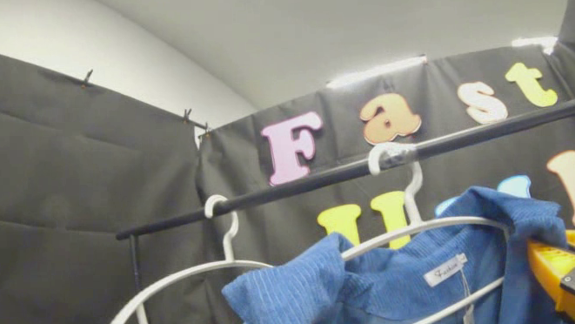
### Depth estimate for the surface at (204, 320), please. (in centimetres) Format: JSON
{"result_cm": 83.5}

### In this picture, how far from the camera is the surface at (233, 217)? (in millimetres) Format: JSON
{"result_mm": 372}

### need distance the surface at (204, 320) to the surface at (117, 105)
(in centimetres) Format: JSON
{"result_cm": 109.1}

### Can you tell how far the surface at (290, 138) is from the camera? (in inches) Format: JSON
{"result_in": 46.4}

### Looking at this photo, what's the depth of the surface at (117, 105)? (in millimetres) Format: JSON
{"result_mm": 1072}

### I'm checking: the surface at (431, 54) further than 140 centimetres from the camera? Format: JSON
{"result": true}

